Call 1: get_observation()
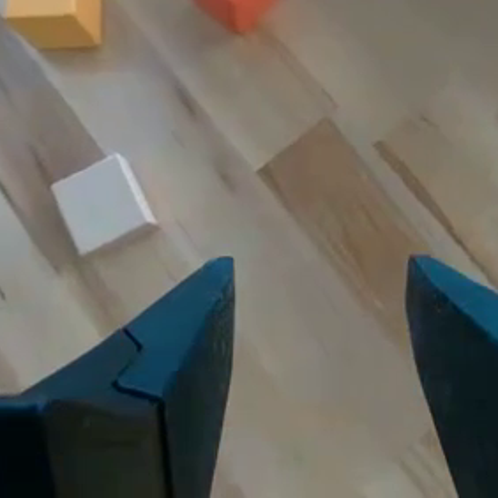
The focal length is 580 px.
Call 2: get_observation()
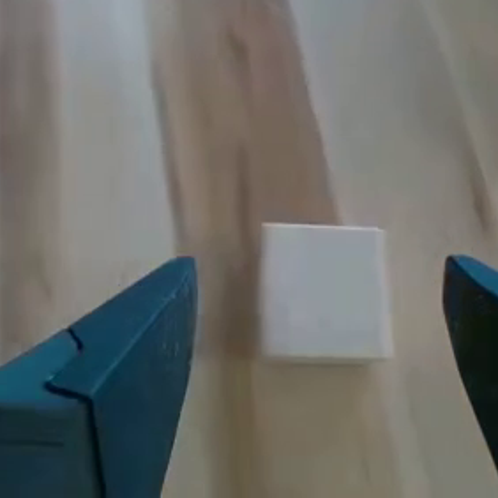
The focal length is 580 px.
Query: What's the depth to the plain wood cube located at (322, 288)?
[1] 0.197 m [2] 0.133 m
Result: 2
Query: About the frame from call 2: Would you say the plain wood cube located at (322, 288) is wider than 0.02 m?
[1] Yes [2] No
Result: 1
